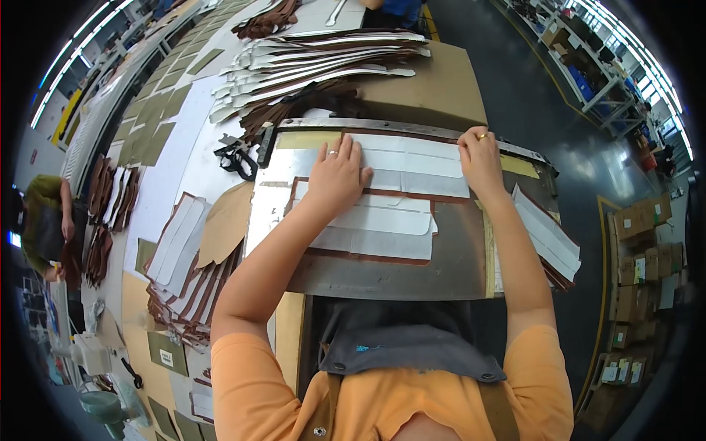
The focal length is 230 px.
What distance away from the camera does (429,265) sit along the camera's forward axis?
0.333m

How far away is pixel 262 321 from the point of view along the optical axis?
0.923 feet

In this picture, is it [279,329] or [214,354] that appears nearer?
[214,354]

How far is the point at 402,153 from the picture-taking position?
0.371 metres

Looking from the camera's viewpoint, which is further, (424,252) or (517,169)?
(517,169)

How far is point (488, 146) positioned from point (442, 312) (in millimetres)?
370

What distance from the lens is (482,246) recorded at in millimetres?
340

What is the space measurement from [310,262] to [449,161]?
0.297 m

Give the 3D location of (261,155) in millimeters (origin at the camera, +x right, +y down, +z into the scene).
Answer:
(-170, -131, 360)

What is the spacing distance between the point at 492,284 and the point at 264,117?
0.629m

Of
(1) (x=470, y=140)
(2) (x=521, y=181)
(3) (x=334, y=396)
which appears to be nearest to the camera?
(3) (x=334, y=396)

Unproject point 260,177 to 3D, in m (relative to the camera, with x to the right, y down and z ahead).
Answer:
(-0.171, -0.090, 0.364)

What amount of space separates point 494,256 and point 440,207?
12.9 centimetres

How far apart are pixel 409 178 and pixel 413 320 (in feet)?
0.973

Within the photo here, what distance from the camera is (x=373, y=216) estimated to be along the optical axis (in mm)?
346

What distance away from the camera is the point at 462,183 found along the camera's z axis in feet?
1.195

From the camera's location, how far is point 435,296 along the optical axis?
1.058ft

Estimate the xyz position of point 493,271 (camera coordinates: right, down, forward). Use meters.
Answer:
(0.230, 0.073, 0.329)

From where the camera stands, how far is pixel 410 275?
327 millimetres

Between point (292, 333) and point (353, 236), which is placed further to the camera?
point (292, 333)

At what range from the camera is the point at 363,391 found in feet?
0.624

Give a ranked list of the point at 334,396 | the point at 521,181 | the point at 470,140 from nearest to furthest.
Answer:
the point at 334,396
the point at 470,140
the point at 521,181

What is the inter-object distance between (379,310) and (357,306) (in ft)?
0.159
